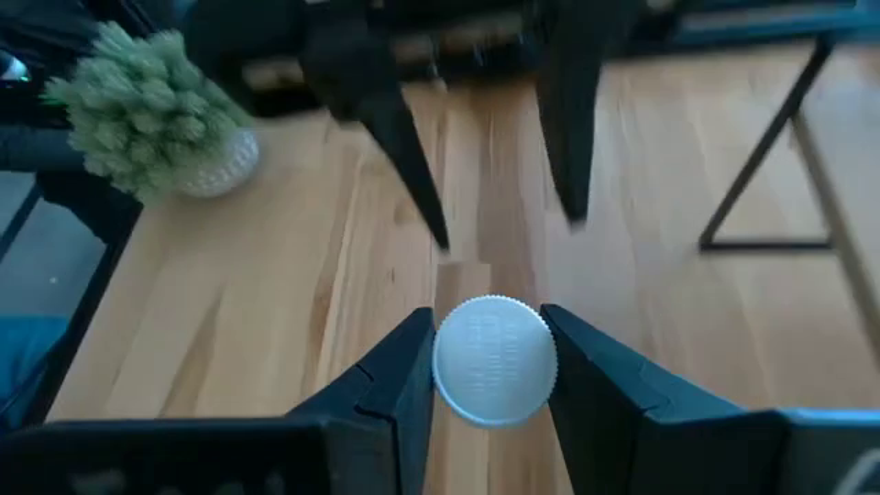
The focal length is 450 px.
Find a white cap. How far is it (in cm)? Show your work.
Pixel: (492, 365)
Opposite edges: (494, 296), (494, 426)
Span in the image = 426 - 296 = 130 px
True span ~ 2.6 cm
Depth = focal length * true span / span in the image = 450 * 2.6 / 130 = 9.0 cm
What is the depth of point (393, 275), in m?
0.371
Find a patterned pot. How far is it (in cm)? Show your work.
Pixel: (212, 179)
Opposite edges: (192, 195), (256, 143)
Span in the image = sqrt((256 - 192)**2 + (195 - 143)**2) = 82 px
True span ~ 7.8 cm
Depth = focal length * true span / span in the image = 450 * 7.8 / 82 = 42.8 cm
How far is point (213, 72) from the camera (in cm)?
15.1
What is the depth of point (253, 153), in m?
0.441
